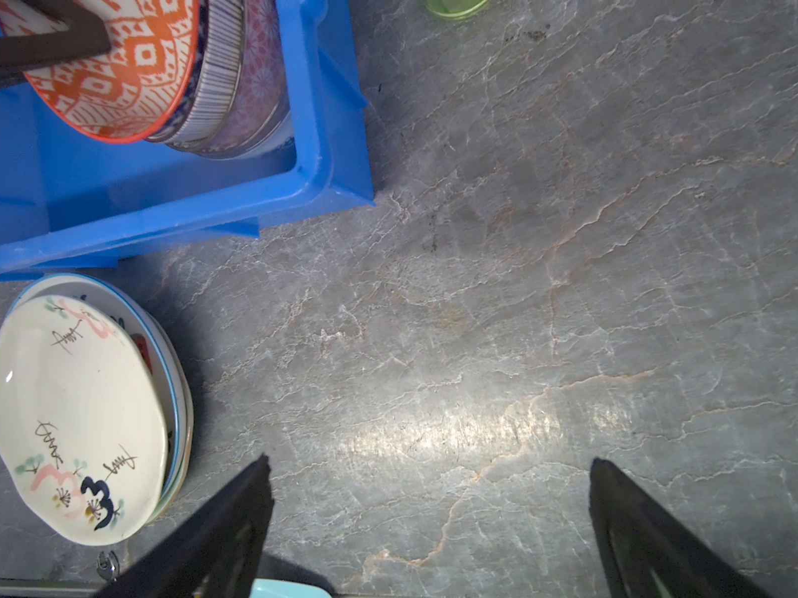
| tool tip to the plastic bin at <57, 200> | 44 cm |
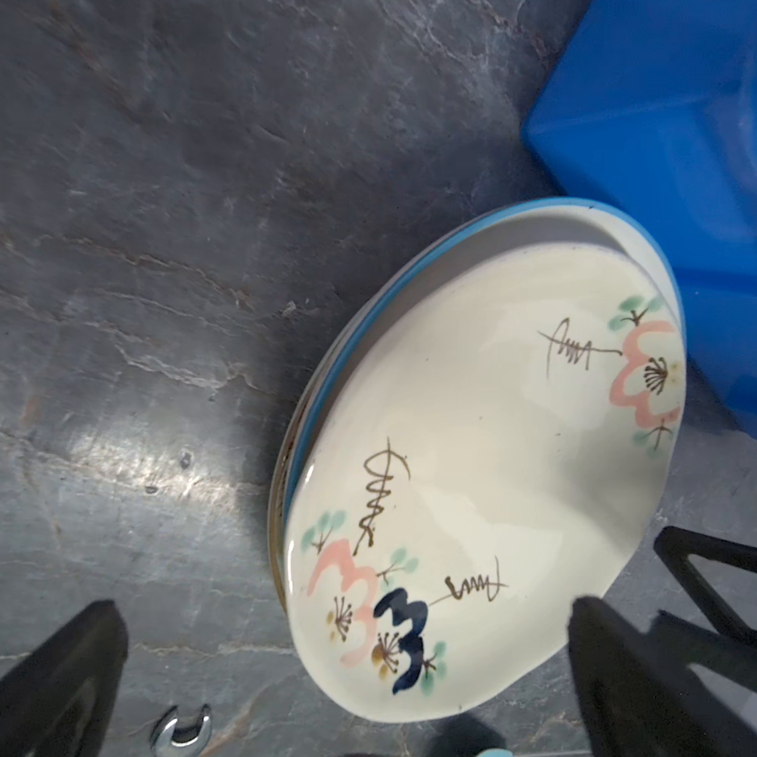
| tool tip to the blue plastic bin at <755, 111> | 15 cm |
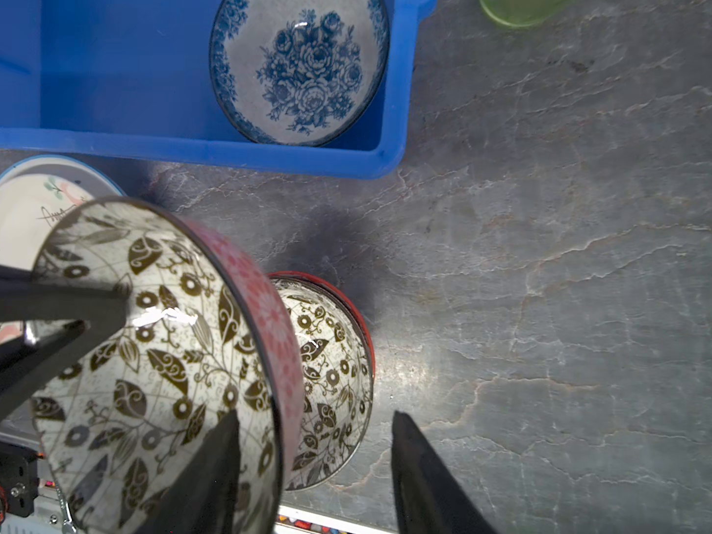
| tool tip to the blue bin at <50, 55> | 40 cm |
